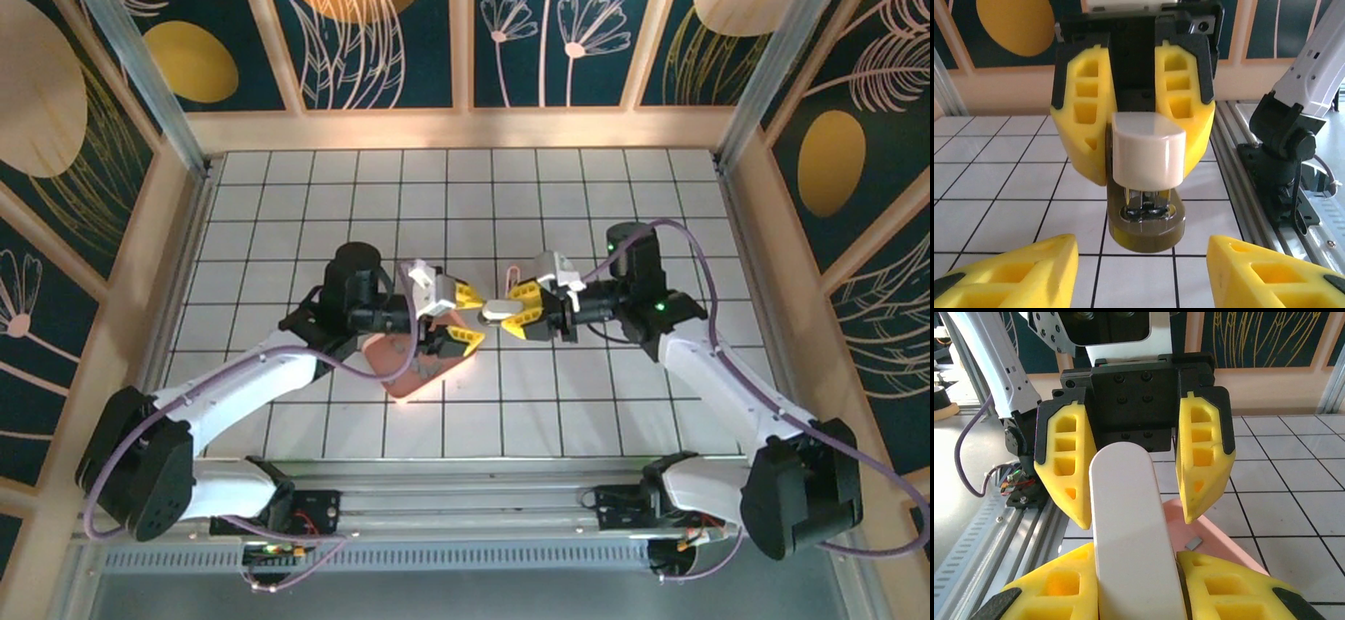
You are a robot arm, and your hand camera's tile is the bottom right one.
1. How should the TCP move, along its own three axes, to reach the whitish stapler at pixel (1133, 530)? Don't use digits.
left: zero centimetres, up: two centimetres and back: one centimetre
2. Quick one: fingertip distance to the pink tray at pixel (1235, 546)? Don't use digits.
twenty-eight centimetres
